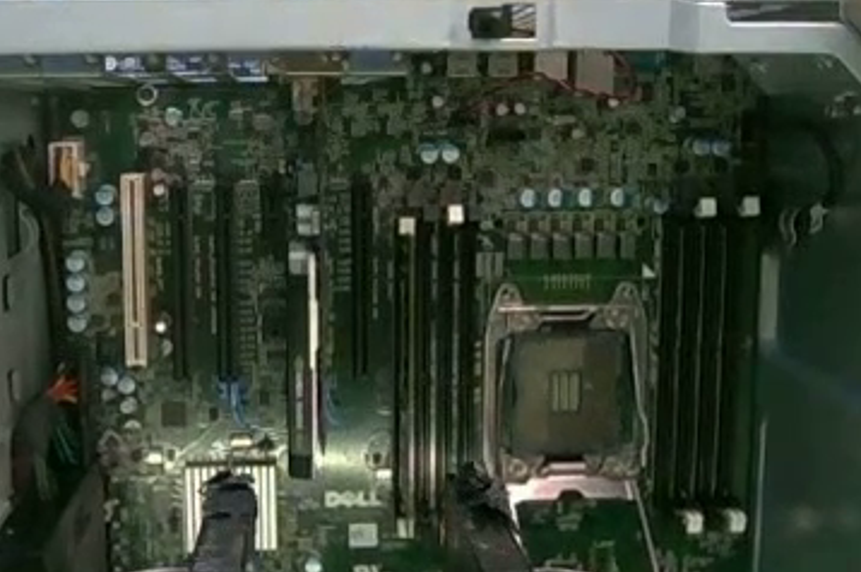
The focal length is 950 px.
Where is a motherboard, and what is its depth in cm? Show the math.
Position in the image: (342, 284)
Endpoints: (65, 373), (748, 359)
Size in pixels = sqrt((748 - 65)**2 + (373 - 359)**2) = 683 px
Actual size ~ 31.5 cm
Depth = focal length * actual size / size in pixels = 950 * 31.5 / 683 = 43.8 cm
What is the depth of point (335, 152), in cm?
43.0
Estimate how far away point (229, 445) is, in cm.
44.0
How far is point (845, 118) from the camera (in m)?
0.370
